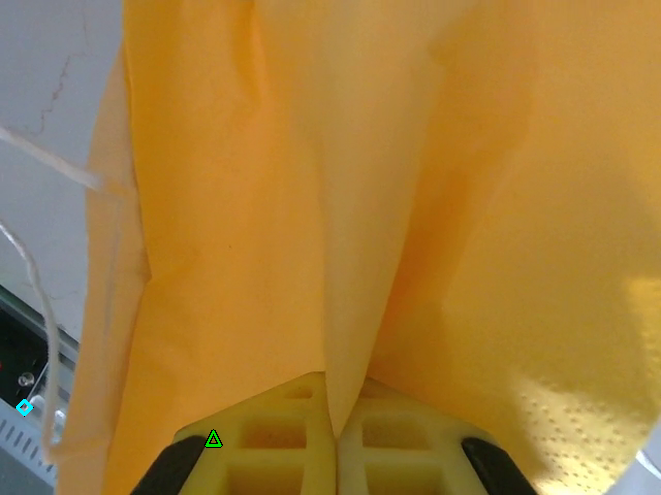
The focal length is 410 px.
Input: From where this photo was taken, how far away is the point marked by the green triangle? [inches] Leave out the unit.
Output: 2.5
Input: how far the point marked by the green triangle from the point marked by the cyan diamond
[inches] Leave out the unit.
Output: 18.2
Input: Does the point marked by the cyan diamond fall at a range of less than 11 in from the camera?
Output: No.
